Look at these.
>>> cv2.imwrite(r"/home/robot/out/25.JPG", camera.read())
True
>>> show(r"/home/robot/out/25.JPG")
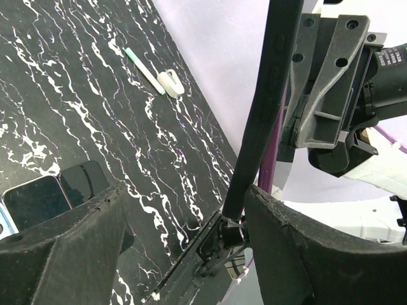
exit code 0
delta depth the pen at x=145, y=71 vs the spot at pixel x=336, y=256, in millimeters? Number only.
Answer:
538
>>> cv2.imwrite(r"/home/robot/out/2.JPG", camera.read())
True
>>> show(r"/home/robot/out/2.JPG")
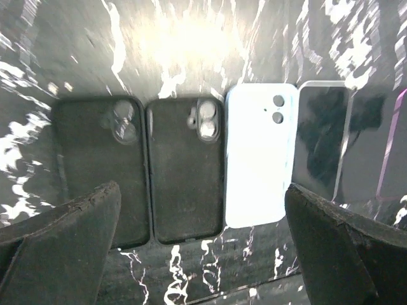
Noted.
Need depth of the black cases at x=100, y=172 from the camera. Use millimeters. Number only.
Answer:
252
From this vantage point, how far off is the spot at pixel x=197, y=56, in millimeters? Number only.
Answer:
252
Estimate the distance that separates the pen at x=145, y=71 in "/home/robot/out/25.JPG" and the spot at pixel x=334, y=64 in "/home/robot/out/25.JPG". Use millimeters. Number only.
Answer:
467
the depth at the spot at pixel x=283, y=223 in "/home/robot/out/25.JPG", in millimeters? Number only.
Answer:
90
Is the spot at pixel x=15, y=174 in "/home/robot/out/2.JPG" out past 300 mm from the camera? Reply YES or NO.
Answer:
NO
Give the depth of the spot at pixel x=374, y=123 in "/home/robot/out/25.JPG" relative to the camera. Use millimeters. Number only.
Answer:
307
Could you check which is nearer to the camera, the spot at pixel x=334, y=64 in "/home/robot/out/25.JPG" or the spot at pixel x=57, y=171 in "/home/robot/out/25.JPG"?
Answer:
spot at pixel x=334, y=64 in "/home/robot/out/25.JPG"
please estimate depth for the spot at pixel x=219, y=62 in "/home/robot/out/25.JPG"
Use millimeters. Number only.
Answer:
767
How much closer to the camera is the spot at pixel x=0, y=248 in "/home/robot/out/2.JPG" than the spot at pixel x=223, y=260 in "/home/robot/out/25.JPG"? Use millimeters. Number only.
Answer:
461
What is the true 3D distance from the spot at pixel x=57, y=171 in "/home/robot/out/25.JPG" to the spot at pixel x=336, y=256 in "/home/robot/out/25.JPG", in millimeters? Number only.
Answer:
394
